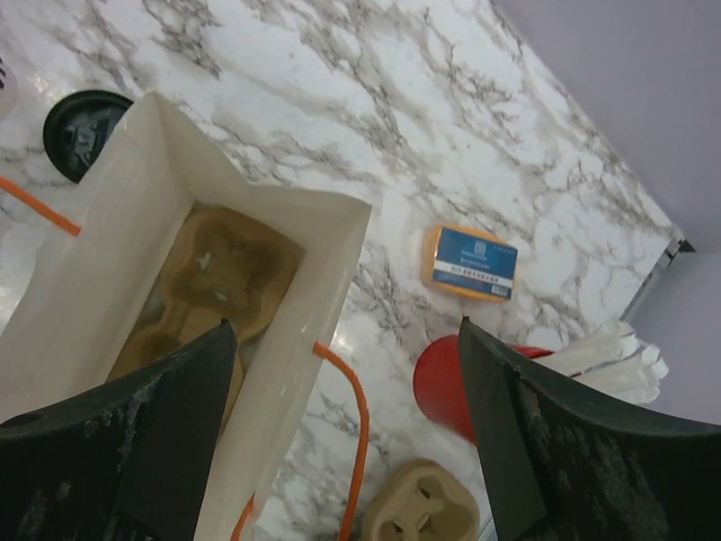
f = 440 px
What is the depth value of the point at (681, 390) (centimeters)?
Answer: Its depth is about 51.2 centimeters.
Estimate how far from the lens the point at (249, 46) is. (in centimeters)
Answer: Maybe 46.3 centimeters.
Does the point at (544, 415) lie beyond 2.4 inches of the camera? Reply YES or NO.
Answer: YES.
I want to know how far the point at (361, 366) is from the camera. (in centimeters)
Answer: Its depth is about 48.3 centimeters.
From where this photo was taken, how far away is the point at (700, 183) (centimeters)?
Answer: Close to 56.1 centimeters.
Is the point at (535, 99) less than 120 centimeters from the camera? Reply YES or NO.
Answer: YES.
